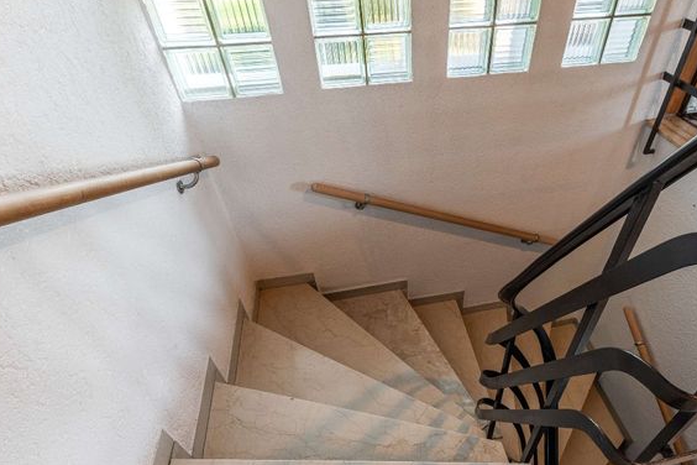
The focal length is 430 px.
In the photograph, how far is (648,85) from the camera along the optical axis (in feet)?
6.42

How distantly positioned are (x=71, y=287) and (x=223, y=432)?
869 millimetres

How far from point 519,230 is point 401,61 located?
128 centimetres

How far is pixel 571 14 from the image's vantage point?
1.72 m

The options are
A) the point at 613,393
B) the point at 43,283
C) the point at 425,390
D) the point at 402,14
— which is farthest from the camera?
the point at 613,393

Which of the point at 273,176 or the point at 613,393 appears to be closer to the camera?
the point at 273,176

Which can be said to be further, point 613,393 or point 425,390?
point 613,393

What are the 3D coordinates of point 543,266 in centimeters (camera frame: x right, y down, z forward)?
(53, 9, 108)

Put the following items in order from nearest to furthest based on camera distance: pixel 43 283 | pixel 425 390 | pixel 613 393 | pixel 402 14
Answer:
pixel 43 283
pixel 402 14
pixel 425 390
pixel 613 393

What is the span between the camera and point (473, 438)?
5.13 feet

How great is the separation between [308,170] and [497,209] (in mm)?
1106

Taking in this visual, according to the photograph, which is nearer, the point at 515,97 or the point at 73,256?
the point at 73,256

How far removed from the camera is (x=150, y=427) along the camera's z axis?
4.12 ft

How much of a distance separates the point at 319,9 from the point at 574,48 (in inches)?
44.8

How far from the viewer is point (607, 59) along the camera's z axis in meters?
1.87

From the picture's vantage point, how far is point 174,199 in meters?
1.67

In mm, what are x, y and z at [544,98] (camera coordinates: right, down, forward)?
(964, -649, 1969)

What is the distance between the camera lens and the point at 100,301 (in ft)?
3.60

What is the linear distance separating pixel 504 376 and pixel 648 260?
85cm

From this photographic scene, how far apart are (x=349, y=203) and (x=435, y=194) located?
1.54 ft

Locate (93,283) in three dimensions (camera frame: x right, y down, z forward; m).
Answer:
(-0.55, 0.12, 1.08)

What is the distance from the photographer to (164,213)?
61.4 inches

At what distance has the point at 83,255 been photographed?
1056 mm
